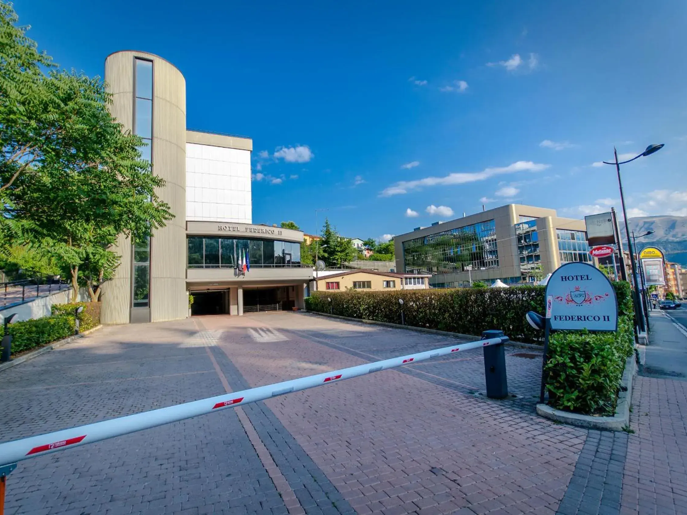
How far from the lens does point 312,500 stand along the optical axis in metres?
3.18

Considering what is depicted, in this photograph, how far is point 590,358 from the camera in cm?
485

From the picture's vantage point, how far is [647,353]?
36.5 ft

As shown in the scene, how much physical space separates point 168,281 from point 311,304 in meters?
12.1

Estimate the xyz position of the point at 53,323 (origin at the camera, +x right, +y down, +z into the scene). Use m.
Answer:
(-11.53, 2.62, 13.40)

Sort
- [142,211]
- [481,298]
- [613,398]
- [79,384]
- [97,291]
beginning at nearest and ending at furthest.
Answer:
[613,398], [79,384], [142,211], [481,298], [97,291]

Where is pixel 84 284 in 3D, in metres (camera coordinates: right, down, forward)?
(-17.44, 1.84, 22.72)

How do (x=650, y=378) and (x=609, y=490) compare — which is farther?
(x=650, y=378)

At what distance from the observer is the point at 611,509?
3.01 meters

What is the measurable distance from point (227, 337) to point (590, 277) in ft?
45.4

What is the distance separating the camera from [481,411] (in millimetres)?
5318

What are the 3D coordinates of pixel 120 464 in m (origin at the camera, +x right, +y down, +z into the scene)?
(-2.58, 2.38, 3.92)

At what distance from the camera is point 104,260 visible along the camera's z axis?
66.8 feet

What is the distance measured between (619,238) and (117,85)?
3252 centimetres

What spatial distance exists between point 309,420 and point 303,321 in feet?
61.5

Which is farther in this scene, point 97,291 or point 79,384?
point 97,291

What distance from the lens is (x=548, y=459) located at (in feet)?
12.6

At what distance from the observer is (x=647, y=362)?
382 inches

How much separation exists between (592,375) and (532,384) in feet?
6.87

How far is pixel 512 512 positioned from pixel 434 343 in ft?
30.7

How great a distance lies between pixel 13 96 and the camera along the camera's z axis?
6.26 m

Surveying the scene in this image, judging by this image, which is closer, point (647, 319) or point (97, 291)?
point (647, 319)

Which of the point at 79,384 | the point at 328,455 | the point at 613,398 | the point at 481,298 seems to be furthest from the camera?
the point at 481,298
